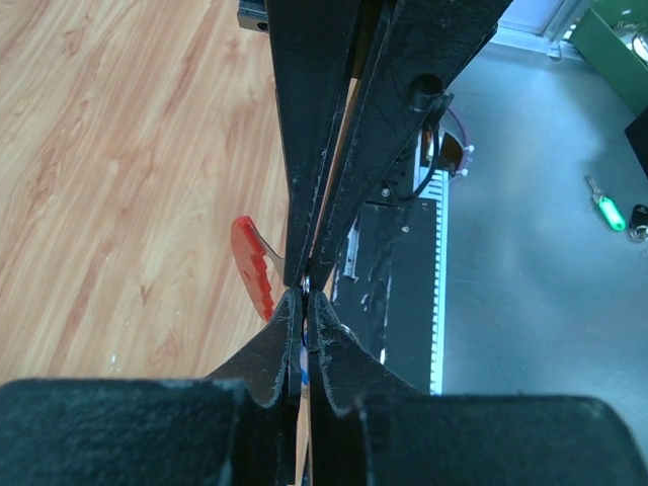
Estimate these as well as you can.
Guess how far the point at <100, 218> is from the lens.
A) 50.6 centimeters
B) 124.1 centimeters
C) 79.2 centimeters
A
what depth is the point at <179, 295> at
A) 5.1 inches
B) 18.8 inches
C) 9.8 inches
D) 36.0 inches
B
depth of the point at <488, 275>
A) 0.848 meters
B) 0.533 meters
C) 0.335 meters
B
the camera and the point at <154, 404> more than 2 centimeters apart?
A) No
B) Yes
B
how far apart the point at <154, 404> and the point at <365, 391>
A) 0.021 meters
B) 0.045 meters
B
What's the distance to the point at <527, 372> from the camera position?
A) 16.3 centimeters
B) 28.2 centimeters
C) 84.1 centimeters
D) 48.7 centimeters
D
